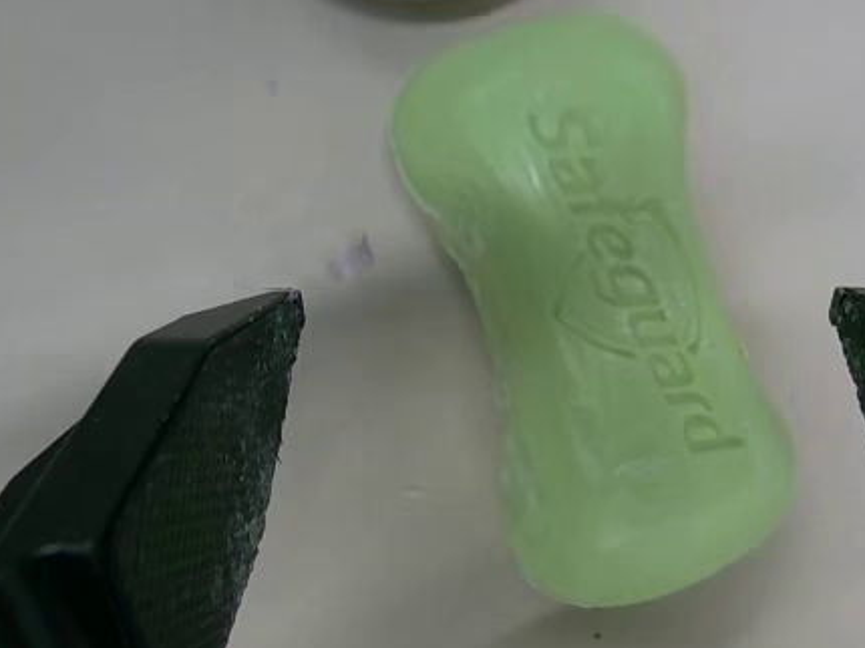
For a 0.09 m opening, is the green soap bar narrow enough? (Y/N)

Y

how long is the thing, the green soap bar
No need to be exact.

0.09 m

